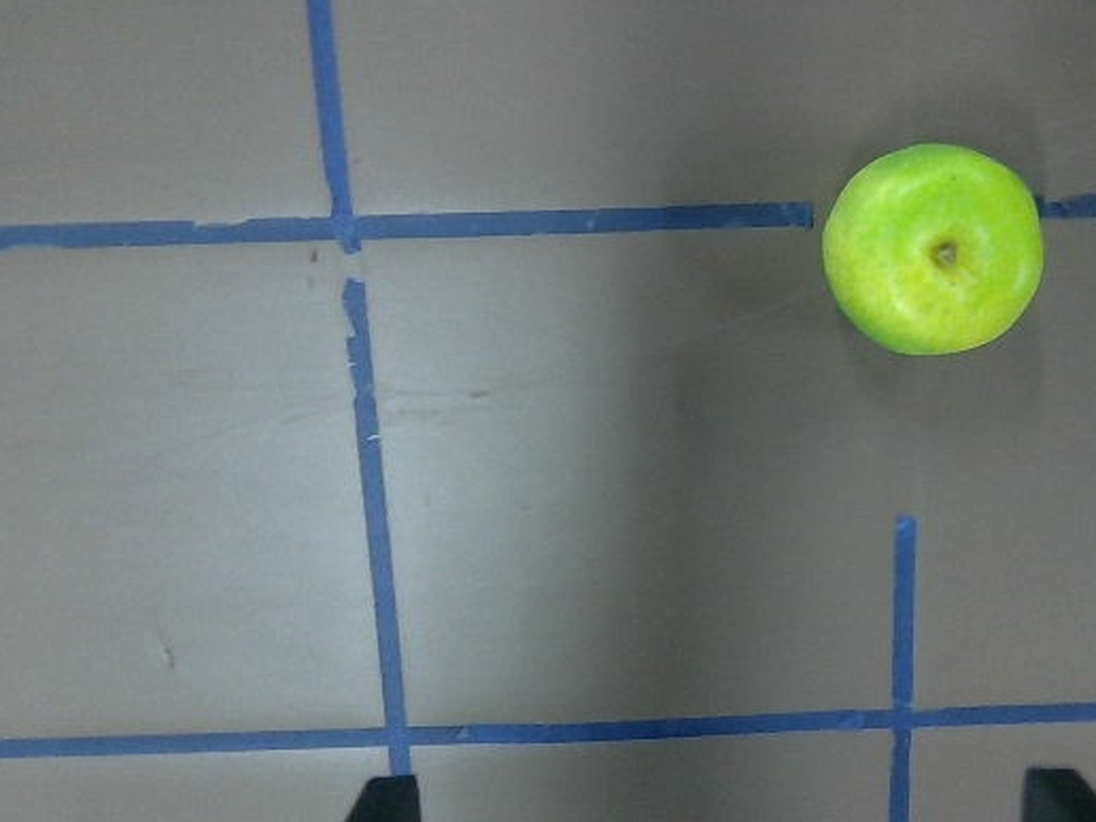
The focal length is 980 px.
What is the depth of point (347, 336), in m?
0.424
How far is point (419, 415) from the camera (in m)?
0.433
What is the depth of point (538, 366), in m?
0.428
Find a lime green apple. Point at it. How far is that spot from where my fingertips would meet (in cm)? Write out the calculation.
Where the fingertips would meet: pixel (715, 792), depth ≈ 16.0 cm
Lime green apple: pixel (933, 243), depth ≈ 35.6 cm
Forward = object depth − fingertip depth = 35.6 − 16.0 = 19.6 cm
Right of the fingertips ≈ 9.4 cm
Down from the fingertips ≈ -12.8 cm
Straight-line distance = √(forward² + right² + down²) = √(19.6² + 9.4² + (-12.8)²) = 25.2 cm
